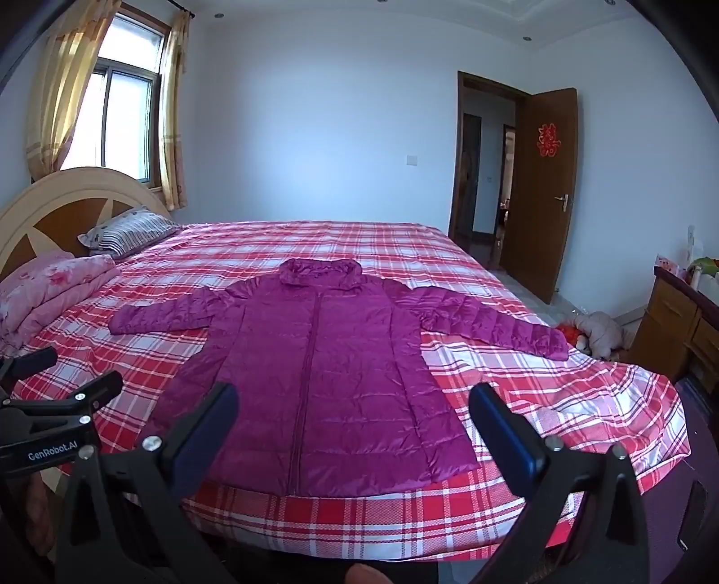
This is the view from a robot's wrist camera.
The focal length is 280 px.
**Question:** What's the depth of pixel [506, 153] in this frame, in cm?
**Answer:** Approximately 336.6 cm.

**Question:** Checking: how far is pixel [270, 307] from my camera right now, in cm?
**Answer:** Depth: 57.8 cm.

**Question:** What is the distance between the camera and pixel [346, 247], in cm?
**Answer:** It's about 106.0 cm away.

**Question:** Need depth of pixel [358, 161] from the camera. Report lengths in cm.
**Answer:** I'd say 221.6 cm.

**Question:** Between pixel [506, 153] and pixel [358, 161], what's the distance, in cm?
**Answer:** It's about 289.7 cm.

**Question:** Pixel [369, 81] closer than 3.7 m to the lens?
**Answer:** Yes

